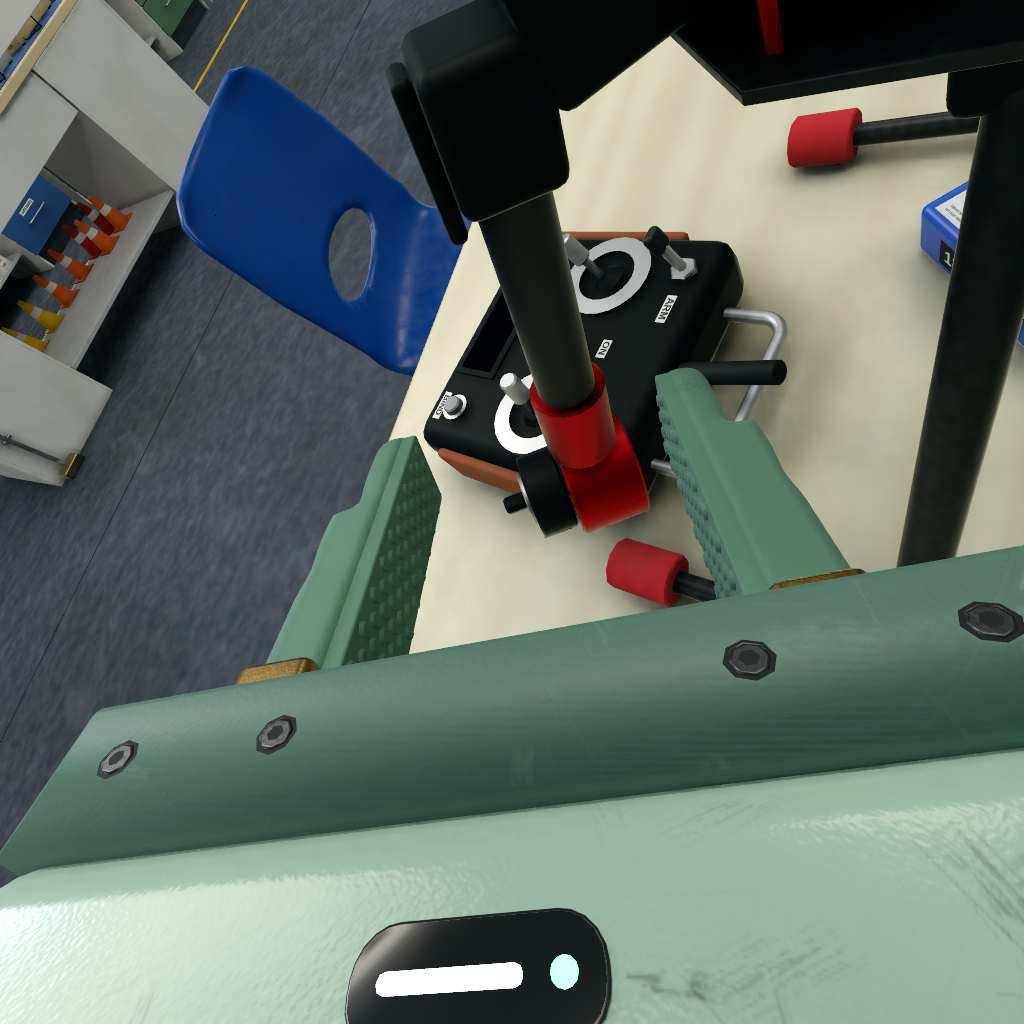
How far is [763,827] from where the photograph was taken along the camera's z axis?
45 millimetres

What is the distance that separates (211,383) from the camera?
232.6cm

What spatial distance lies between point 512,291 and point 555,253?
1.6 centimetres

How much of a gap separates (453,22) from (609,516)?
173 mm

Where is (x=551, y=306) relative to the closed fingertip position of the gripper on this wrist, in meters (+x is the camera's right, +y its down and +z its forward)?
(0.004, -0.042, 0.024)

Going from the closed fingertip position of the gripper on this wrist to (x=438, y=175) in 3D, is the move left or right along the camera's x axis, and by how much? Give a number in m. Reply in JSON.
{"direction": "left", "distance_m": 0.024}

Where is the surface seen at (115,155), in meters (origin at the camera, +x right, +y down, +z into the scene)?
(-1.840, -1.655, 2.808)

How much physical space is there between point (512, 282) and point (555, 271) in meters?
0.012

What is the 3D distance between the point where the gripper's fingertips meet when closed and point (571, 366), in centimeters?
5.6

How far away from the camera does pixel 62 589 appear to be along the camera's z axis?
2.292m

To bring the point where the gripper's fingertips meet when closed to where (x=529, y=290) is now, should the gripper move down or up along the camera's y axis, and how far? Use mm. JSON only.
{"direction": "up", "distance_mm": 44}

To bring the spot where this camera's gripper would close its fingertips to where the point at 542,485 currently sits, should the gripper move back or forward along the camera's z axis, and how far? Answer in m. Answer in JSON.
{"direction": "forward", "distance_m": 0.100}

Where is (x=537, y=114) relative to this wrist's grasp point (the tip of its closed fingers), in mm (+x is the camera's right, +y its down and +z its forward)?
(-2, -67, -23)

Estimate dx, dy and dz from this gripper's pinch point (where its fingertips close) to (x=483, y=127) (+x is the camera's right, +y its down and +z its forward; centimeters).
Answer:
(-1.3, -6.4, -2.3)

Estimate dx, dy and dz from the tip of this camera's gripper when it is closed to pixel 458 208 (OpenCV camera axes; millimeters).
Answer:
(-21, -58, 0)

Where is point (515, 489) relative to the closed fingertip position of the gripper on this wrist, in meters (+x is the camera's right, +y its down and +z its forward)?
(-0.005, 0.004, 0.222)

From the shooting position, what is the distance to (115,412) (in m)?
2.680

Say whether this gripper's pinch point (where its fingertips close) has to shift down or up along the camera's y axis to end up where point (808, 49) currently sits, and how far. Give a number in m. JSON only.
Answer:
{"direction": "up", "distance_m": 0.063}

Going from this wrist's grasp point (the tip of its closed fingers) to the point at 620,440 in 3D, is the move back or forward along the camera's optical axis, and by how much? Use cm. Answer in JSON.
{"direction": "forward", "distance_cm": 9.3}

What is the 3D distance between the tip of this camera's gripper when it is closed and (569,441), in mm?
75
